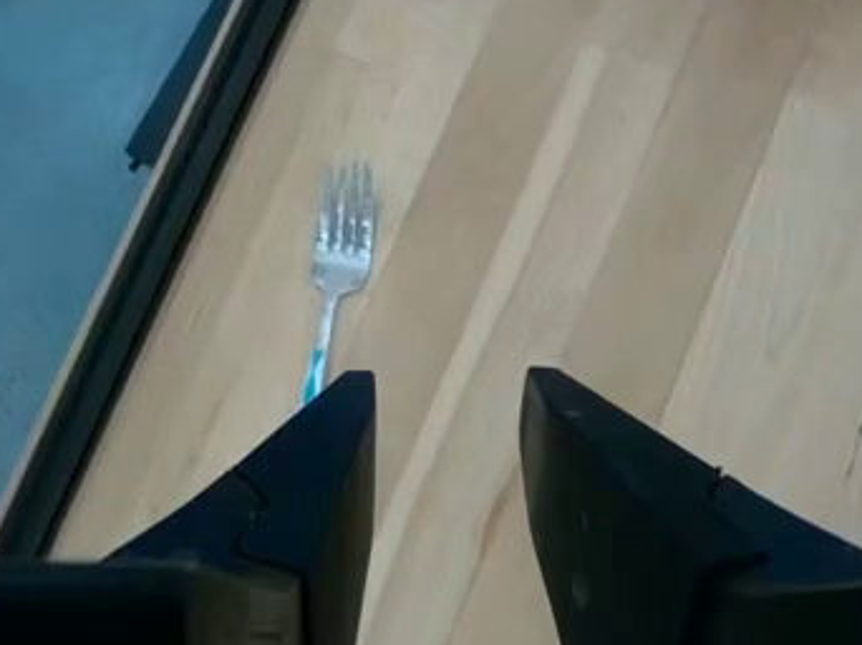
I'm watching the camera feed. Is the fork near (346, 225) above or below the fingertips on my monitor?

above

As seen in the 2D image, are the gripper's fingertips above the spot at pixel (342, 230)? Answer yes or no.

no

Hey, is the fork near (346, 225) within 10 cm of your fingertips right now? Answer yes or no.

no

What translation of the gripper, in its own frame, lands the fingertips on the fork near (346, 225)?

2.6 cm to the left; 5.9 cm down; 28.1 cm forward

